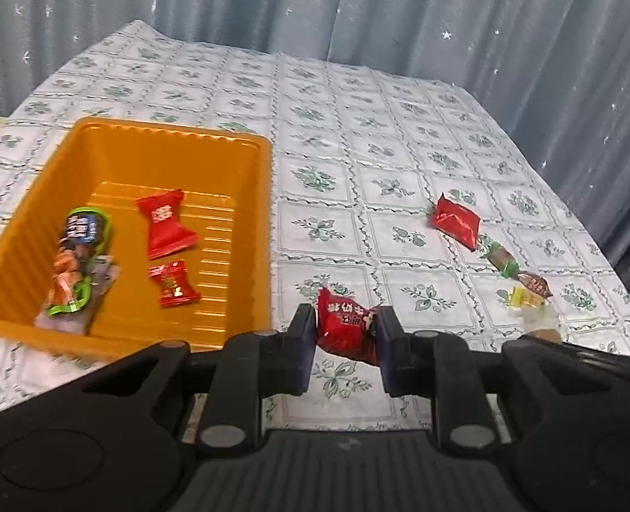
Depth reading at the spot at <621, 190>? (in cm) 118.1 centimeters.
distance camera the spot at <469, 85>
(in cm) 94.2 centimeters.
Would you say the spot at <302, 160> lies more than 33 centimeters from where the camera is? Yes.
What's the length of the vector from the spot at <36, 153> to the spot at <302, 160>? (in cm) 34.5 centimeters.
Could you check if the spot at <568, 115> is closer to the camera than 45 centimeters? No.
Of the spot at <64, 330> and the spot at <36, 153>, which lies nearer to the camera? The spot at <64, 330>.
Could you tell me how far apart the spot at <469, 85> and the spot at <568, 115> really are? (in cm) 29.7 centimeters.
